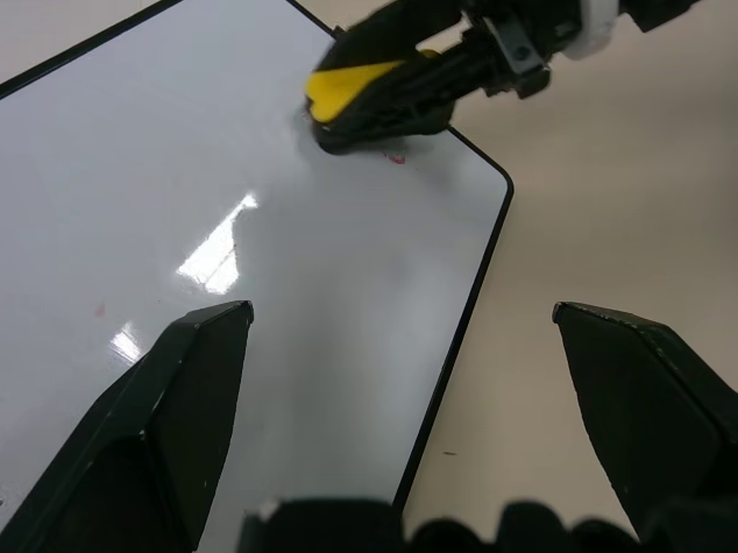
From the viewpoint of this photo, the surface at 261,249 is 16.7 cm away.
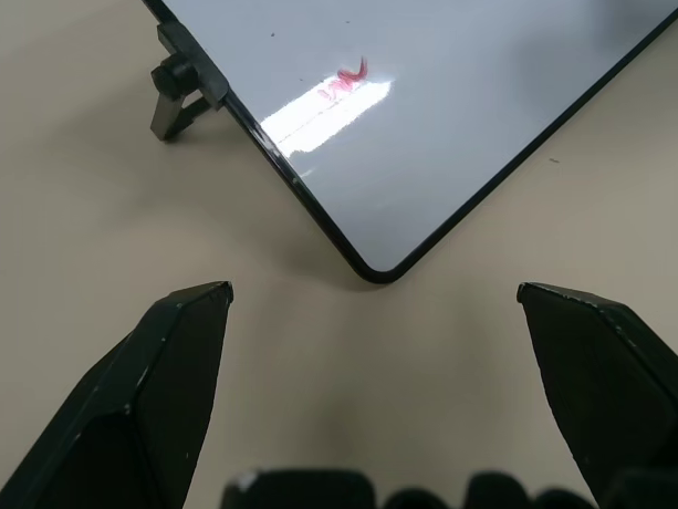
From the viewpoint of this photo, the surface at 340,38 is 16.2 cm away.
